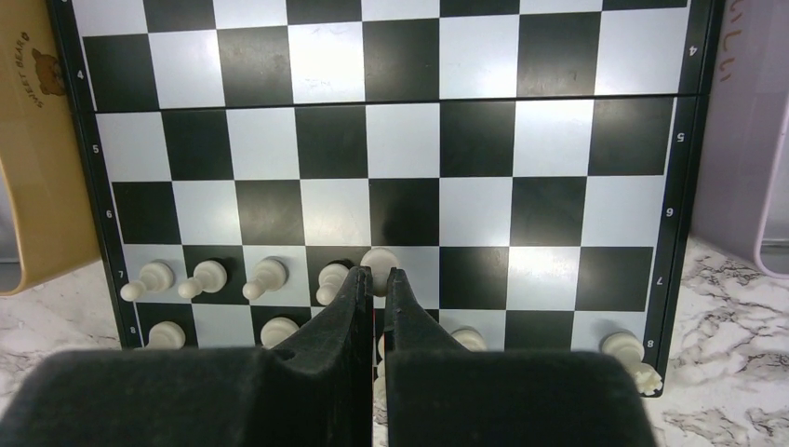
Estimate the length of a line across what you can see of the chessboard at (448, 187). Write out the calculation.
Actual span ≈ 27.5 cm
Edge pixels: (88, 187), (692, 187)
Apparent span = 692 − 88 = 604 px
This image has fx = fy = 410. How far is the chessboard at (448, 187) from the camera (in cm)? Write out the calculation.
Distance from the camera = focal length × actual span / apparent span = 410 × 27.5 / 604 = 18.7 cm
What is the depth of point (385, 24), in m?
0.163
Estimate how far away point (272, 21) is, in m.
0.167
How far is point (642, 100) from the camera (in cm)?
16.2
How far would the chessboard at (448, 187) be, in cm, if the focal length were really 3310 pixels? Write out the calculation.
Distance from the camera = focal length × actual span / apparent span = 3310 × 27.5 / 604 = 150.7 cm
